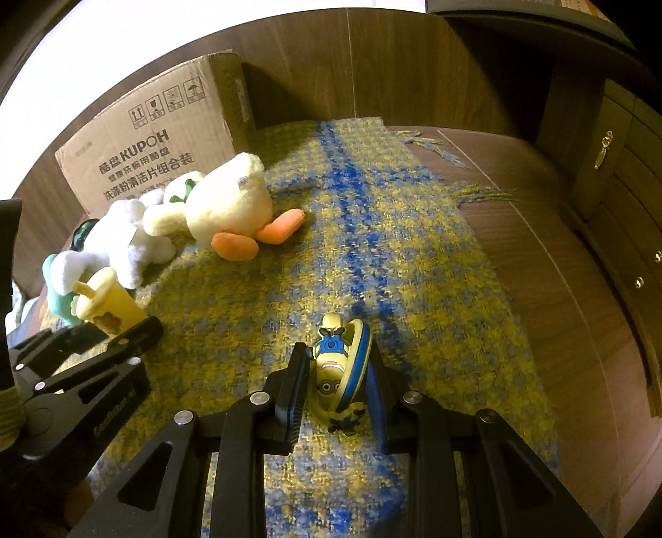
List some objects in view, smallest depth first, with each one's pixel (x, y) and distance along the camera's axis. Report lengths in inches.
yellow duck plush toy: [227, 210], 5.8 in
yellow blue woven blanket: [384, 241], 7.1 in

